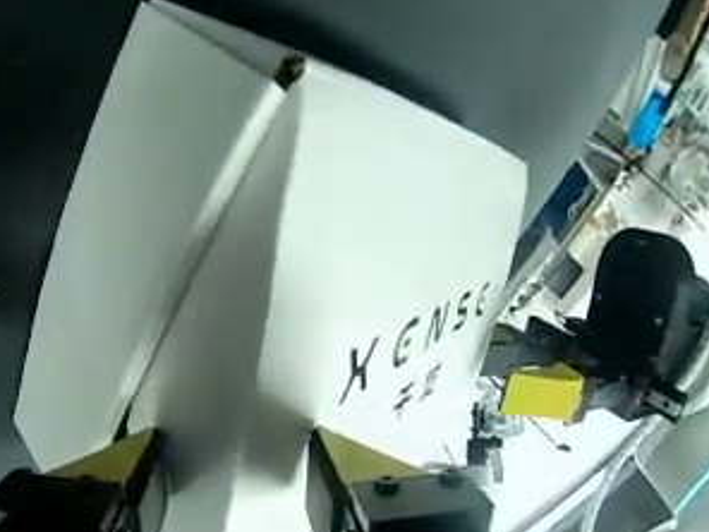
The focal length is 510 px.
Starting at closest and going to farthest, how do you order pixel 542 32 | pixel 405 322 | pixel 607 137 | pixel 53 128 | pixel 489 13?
pixel 53 128 → pixel 405 322 → pixel 489 13 → pixel 542 32 → pixel 607 137

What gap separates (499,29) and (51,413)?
231 millimetres

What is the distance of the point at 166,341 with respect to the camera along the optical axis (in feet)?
0.321

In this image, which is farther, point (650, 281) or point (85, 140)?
point (650, 281)

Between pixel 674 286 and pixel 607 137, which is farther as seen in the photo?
pixel 607 137

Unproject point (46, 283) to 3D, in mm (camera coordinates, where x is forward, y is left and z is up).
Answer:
(107, 75, -5)

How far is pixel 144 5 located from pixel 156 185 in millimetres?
36

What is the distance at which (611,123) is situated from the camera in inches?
141.25

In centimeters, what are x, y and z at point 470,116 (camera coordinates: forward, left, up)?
(25.1, -6.3, 7.6)

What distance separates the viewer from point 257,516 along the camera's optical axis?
11.0cm

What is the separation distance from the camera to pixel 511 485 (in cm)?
389.2

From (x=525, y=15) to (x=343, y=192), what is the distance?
0.188 m

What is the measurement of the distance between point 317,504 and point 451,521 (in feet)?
0.122

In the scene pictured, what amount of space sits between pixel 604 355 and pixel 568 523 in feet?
14.389

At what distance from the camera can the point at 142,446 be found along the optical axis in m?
0.093

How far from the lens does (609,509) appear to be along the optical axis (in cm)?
366.1

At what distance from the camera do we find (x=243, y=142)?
8.0 centimetres

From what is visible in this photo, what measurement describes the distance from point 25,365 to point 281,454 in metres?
0.078

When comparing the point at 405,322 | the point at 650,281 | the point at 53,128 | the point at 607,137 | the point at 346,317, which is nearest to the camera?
the point at 53,128

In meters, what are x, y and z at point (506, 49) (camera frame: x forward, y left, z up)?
(0.229, -0.080, 0.105)

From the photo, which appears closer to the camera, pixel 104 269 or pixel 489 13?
pixel 104 269

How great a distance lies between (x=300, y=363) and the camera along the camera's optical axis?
0.103m

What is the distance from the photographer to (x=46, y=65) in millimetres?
74
